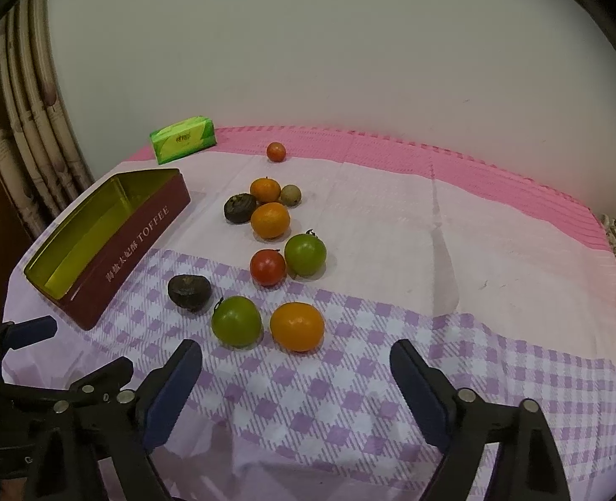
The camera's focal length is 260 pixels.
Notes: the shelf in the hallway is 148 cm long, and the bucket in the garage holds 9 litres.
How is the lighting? The lighting is rather dim but even enough to see the objects clearly.
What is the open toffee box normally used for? Holding toffees
What distance is the green tomato @ (237,321) from the camera at? Tell me briefly. Looks like 17.0 cm.
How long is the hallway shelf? 148 cm
What is the depth value of the dark brown fruit @ (189,292)? Tell me briefly. Approximately 19.3 cm.
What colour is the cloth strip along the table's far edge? Pink
Nearer to camera: the orange fruit @ (297,326), or the spot at (193,92)? Tell me briefly. Looks like the orange fruit @ (297,326).
